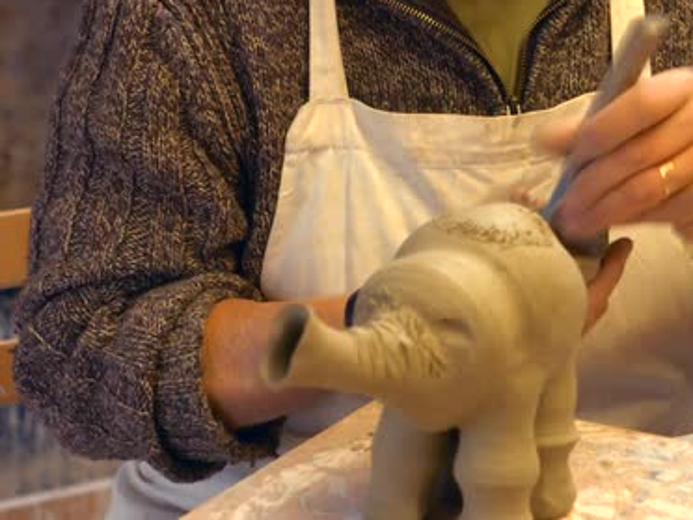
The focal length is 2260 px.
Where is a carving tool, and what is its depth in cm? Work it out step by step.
Position in the image: (604, 95)
Edge pixels: (563, 243), (647, 15)
Size in the image = √((647 - 563)² + (243 - 15)²) = 243 px
True size ≈ 14.5 cm
Depth = focal length · true size / size in the image = 2260 · 14.5 / 243 = 134.9 cm
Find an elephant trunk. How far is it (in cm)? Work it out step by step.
Position in the image: (351, 353)
Edge pixels: (267, 353), (442, 353)
Size in the image = 442 - 267 = 175 px
True size ≈ 9.7 cm
Depth = focal length · true size / size in the image = 2260 · 9.7 / 175 = 125.3 cm
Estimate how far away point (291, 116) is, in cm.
164.8
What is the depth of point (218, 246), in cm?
163.2
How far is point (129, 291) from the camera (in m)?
1.597
